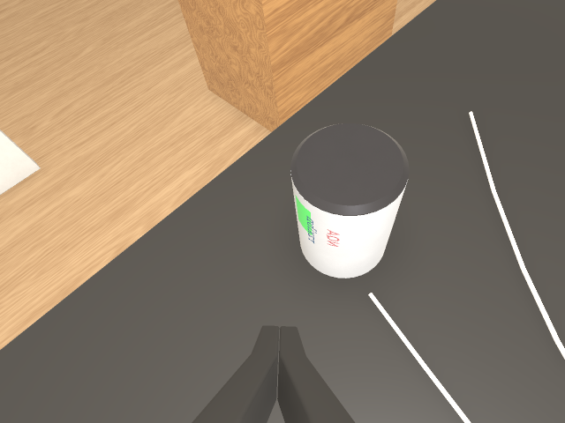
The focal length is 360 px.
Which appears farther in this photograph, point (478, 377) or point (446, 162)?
point (446, 162)

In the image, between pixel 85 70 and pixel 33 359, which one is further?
pixel 85 70

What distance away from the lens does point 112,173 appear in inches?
57.77

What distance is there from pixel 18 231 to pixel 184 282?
1400 millimetres

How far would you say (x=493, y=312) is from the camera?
0.271m

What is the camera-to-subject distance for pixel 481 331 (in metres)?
0.265

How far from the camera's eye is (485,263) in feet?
0.959

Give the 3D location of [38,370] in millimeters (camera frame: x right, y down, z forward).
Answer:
(-194, 127, 284)

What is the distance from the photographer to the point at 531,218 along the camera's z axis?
30.9 centimetres

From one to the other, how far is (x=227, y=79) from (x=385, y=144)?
1.369 m

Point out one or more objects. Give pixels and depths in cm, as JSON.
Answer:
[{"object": "can", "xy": [347, 196], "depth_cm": 20.9}]

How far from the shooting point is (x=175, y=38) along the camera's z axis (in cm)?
193.7

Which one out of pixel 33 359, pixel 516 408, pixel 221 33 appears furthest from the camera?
pixel 221 33

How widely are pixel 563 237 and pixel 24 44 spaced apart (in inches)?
104.83

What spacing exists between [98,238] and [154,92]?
2.573 ft

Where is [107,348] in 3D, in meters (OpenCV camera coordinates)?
(-0.141, 0.111, 0.287)

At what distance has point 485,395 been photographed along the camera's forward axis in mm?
244

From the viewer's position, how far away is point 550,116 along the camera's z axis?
36.5 centimetres
